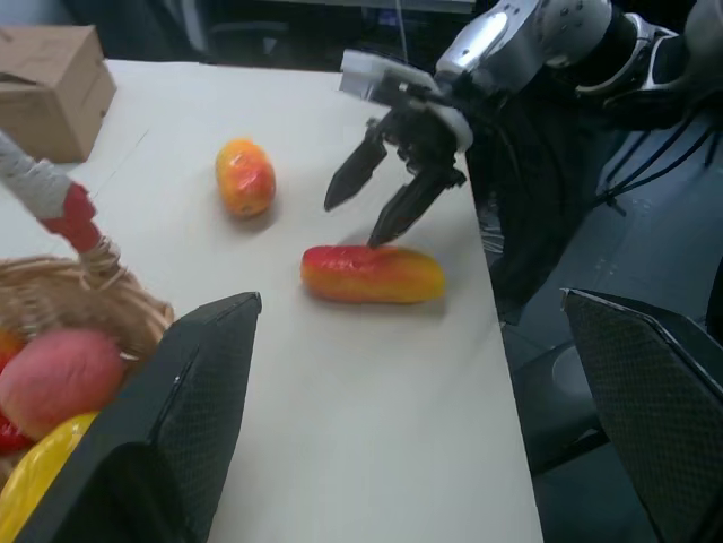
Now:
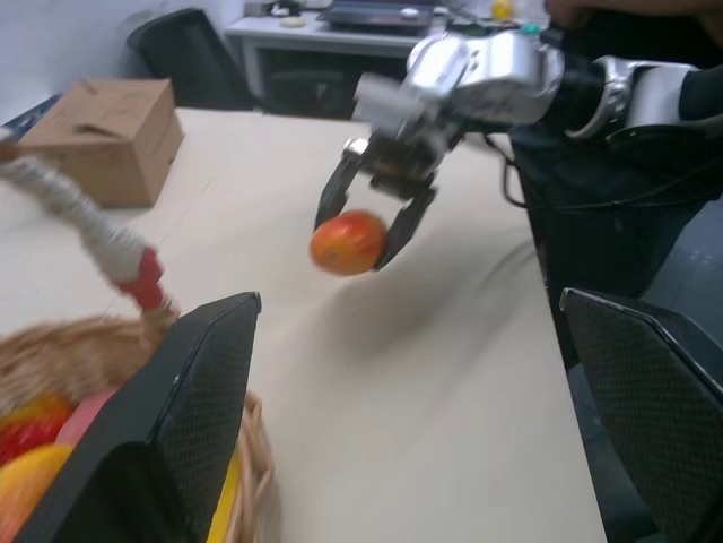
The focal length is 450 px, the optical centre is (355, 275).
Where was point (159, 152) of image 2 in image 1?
[89, 103]
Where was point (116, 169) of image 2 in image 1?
[42, 121]
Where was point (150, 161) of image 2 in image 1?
[80, 112]
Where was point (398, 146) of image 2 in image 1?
moved
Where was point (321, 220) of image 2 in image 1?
moved
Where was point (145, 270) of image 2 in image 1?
[73, 207]
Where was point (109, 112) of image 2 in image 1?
[26, 60]
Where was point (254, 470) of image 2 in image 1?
hidden
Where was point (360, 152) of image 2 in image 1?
moved
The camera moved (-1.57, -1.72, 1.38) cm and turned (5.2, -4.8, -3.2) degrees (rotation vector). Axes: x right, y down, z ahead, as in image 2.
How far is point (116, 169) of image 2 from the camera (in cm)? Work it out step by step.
Match in image 1: (42, 121)
Lens distortion: small
Without the rotation = (42, 121) rotated by (-5.2, 4.8, 3.2) degrees = (109, 157)
Parallax in y = 157 - 169 = -12 px
Pixels from centre = 157 - 275 = -118 px
Depth = (focal length × move down - pixels from centre × move ahead) / parallax = (450 × (-1.72) - (-118) × 1.38) / (-12) = (-774 - (-162.84)) / (-12) = -611.16 / (-12) = 50.9 cm
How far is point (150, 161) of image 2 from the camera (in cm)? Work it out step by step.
Match in image 1: (80, 112)
Lens distortion: small
Without the rotation = (80, 112) rotated by (-5.2, 4.8, 3.2) degrees = (144, 150)
Parallax in y = 150 - 161 = -11 px
Pixels from centre = 150 - 275 = -125 px
Depth = (focal length × move down - pixels from centre × move ahead) / parallax = (450 × (-1.72) - (-125) × 1.38) / (-11) = (-774 - (-172.5)) / (-11) = -601.5 / (-11) = 54.7 cm
